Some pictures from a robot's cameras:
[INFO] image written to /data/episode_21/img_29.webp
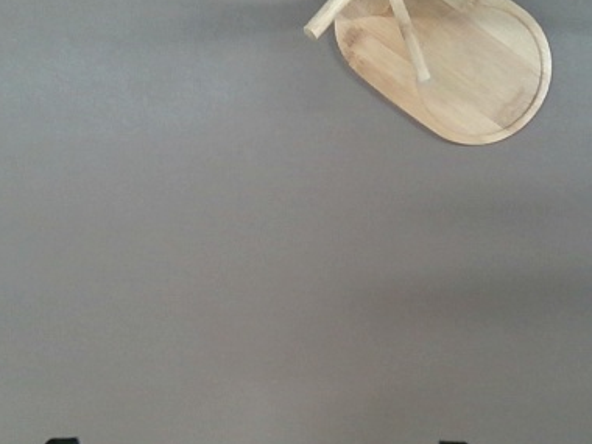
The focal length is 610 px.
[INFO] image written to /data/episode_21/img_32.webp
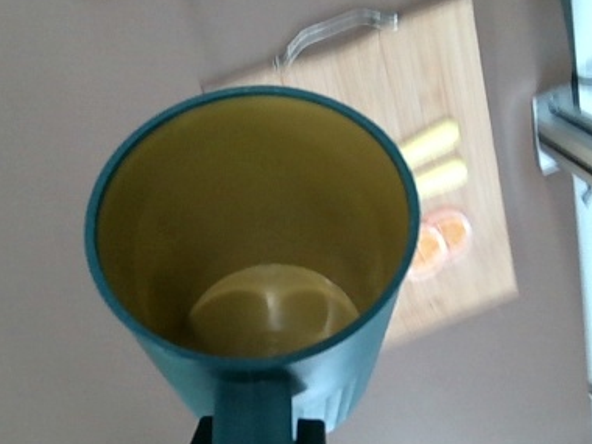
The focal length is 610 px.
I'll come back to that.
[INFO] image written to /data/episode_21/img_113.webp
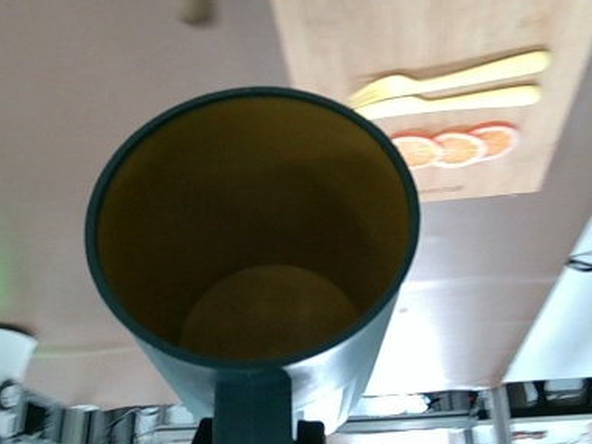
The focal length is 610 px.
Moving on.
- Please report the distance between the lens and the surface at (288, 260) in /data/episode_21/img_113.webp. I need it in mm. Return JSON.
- {"estimate_mm": 204}
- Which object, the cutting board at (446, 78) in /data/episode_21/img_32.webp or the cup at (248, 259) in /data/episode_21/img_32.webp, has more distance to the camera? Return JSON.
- {"estimate": "cutting board"}
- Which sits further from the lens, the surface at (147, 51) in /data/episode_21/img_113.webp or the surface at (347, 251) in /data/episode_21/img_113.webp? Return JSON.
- {"estimate": "surface at (147, 51) in /data/episode_21/img_113.webp"}
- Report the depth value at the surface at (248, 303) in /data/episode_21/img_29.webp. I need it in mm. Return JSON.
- {"estimate_mm": 630}
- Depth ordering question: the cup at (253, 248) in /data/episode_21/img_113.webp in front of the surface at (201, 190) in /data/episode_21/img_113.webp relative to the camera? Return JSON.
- {"estimate": false}
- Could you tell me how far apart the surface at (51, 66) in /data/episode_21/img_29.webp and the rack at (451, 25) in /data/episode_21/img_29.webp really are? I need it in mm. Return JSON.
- {"estimate_mm": 388}
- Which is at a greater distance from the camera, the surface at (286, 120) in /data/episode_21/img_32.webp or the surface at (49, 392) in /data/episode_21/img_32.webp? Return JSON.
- {"estimate": "surface at (49, 392) in /data/episode_21/img_32.webp"}
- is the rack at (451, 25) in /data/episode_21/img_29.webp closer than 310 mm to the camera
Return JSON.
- {"estimate": false}
